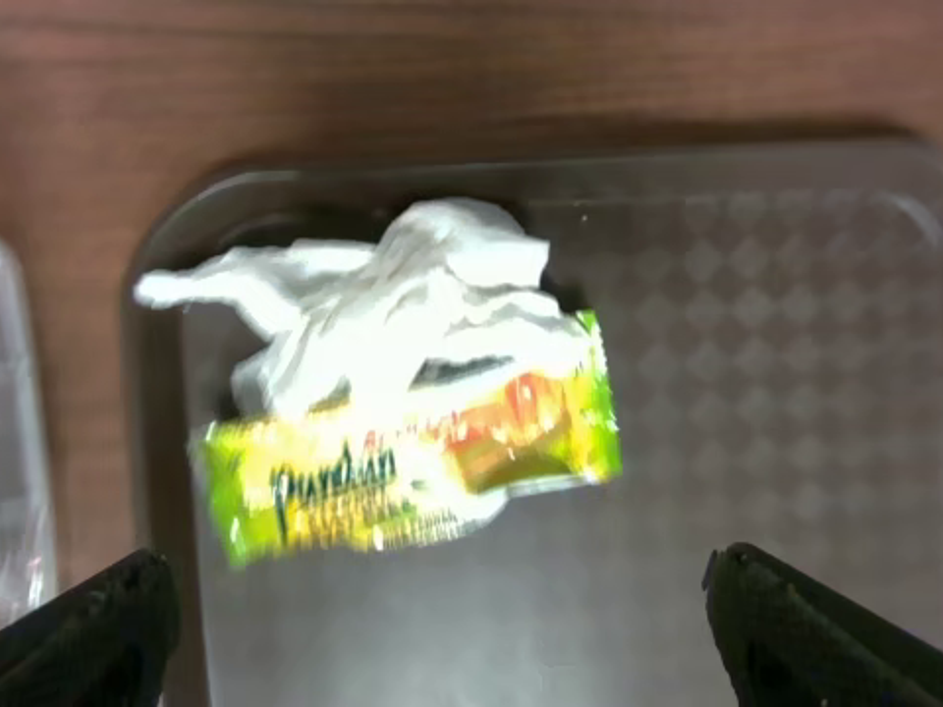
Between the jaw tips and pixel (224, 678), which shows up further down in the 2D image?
Pixel (224, 678)
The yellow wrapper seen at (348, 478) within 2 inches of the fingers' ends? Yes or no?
No
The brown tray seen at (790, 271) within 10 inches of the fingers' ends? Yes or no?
Yes
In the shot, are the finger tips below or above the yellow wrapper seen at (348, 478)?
Below
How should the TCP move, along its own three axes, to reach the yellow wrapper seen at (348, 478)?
Left by 1.1 inches, down by 1.9 inches, forward by 3.5 inches
